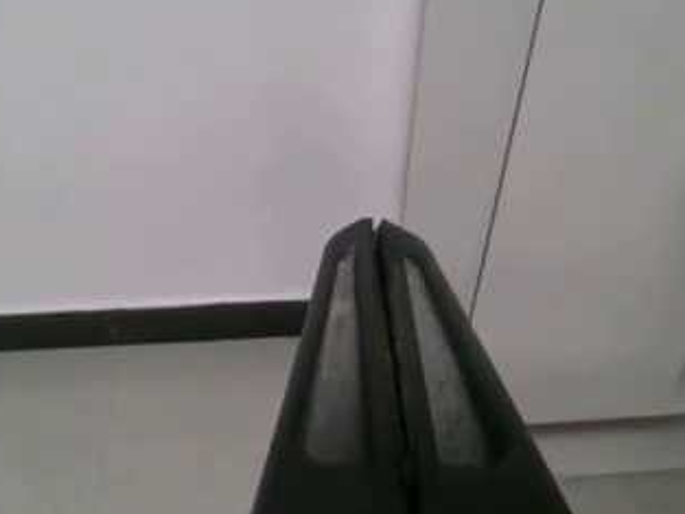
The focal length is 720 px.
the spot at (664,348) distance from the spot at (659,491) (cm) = 25.1
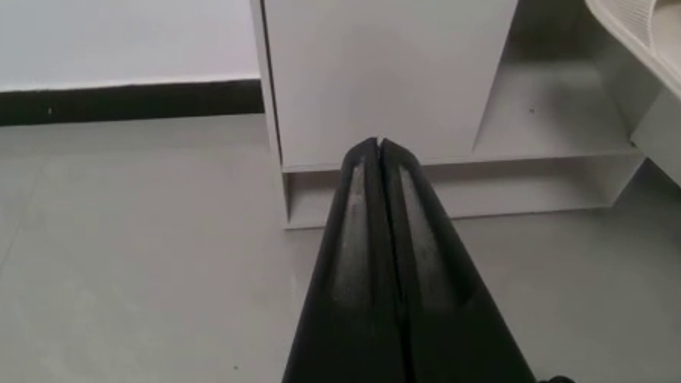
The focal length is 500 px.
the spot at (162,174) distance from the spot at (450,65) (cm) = 44.0
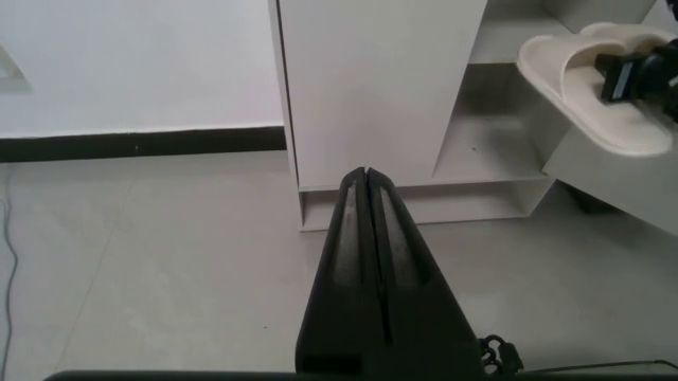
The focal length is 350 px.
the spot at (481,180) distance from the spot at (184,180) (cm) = 58.2
